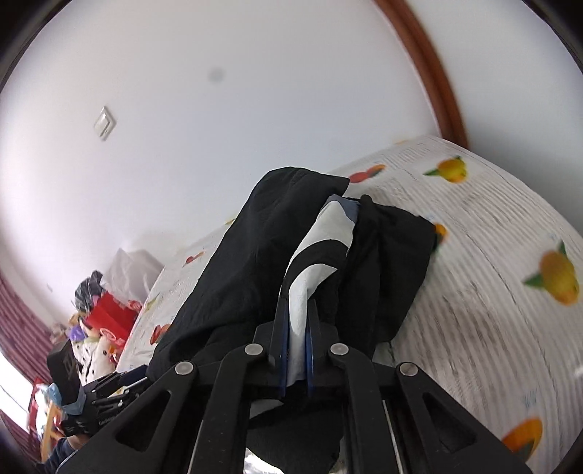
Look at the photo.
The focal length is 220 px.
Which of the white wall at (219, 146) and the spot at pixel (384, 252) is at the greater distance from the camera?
the white wall at (219, 146)
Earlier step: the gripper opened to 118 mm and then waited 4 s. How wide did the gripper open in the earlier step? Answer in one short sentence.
The gripper opened to 118 mm.
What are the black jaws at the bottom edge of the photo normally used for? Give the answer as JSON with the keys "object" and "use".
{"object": "gripper jaws", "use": "grasping and holding things"}
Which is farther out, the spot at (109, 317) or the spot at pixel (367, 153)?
the spot at (109, 317)
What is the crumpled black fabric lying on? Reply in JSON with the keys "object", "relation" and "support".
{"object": "crumpled black fabric", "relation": "on", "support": "white surface with a fruit pattern"}
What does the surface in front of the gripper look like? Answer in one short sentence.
It is a white surface printed with red and orange fruit and green leaves.
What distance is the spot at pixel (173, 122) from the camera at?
43.3 centimetres
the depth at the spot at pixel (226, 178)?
52.6 centimetres
